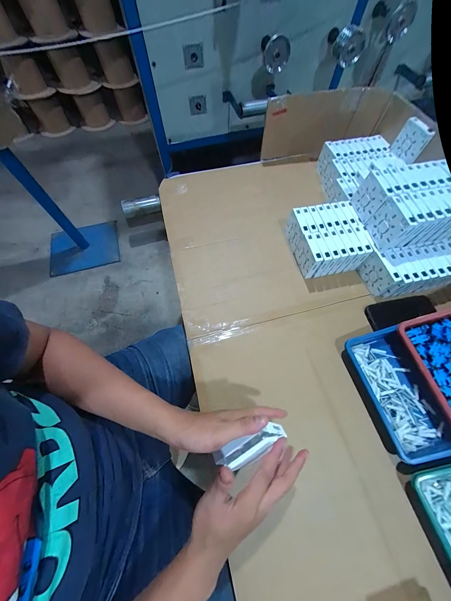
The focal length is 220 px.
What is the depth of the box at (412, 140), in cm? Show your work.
Edge pixels: (424, 122), (398, 158)
Actual span ≈ 12.5 cm
Span in pixels = sqrt((424 - 398)^2 + (158 - 122)^2) = 44 px
Depth = focal length * actual span / span in pixels = 220 * 12.5 / 44 = 62.5 cm
